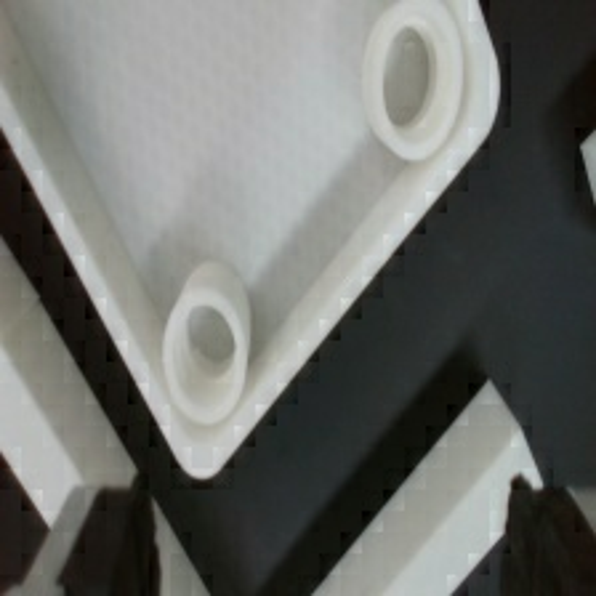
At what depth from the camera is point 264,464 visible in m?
0.208

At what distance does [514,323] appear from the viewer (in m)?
0.203

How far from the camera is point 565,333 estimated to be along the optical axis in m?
0.205

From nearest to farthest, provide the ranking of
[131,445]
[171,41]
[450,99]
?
[450,99], [171,41], [131,445]

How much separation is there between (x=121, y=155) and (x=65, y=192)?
0.081 ft

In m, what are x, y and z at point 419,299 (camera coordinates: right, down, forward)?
(0.055, 0.002, 0.198)

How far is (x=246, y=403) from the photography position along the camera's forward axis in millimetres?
173

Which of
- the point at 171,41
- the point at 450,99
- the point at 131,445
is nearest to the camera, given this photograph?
the point at 450,99

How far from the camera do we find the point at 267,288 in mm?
192

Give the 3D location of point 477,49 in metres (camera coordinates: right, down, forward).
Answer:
(0.062, -0.049, 0.149)

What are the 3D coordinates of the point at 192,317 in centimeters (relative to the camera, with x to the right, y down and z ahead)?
(-5.0, 0.6, 19.2)

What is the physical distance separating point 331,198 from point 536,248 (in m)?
0.098

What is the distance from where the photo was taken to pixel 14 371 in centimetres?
16.8

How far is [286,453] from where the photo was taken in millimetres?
208

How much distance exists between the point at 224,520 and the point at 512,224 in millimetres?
160

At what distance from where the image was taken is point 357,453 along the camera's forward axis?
21.0 centimetres

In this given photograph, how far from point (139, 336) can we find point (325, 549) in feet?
0.366

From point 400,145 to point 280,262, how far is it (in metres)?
0.062

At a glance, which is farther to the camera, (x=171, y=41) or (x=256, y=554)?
(x=256, y=554)

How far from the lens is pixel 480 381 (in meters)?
0.207

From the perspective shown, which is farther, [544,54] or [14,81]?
[544,54]

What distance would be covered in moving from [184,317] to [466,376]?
0.134 metres
